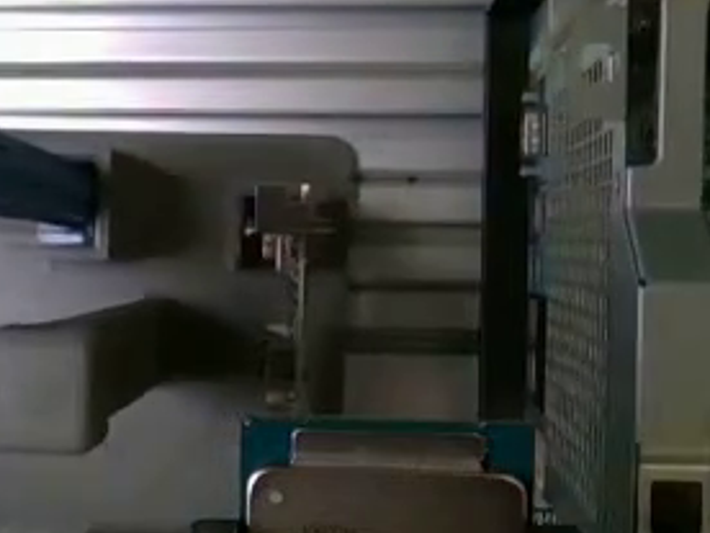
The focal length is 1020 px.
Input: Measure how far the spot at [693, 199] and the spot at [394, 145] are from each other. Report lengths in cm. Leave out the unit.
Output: 16.6
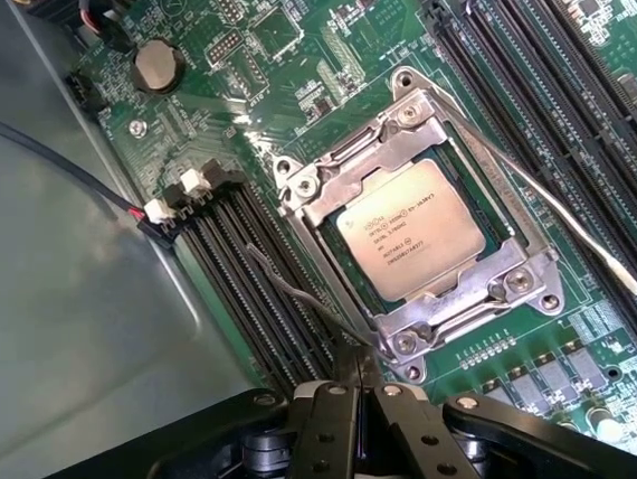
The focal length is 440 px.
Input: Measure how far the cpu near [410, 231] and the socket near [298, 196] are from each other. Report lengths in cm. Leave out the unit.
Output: 4.5
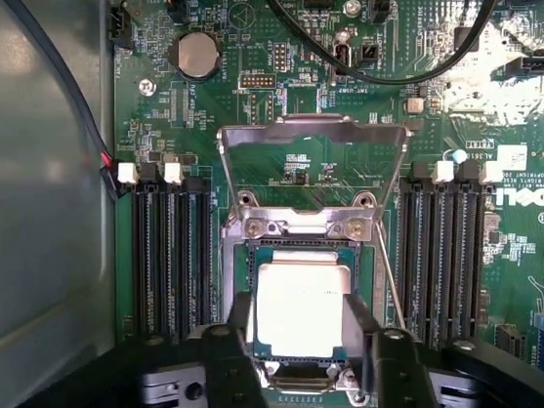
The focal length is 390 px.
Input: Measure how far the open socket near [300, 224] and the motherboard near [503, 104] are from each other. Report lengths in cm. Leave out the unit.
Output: 10.7
